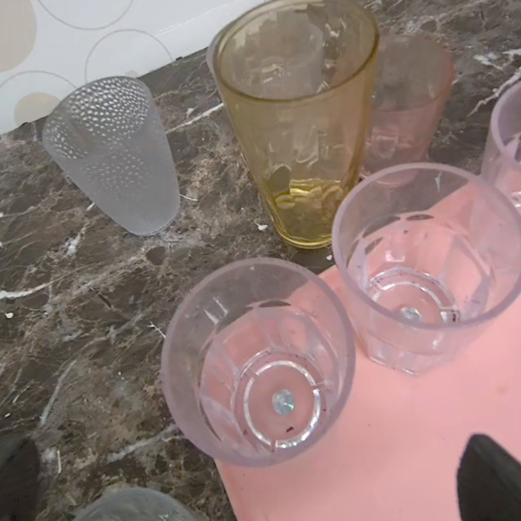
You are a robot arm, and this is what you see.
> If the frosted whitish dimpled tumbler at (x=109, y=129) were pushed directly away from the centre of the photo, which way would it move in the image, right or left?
left
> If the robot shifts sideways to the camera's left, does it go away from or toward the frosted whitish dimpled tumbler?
toward
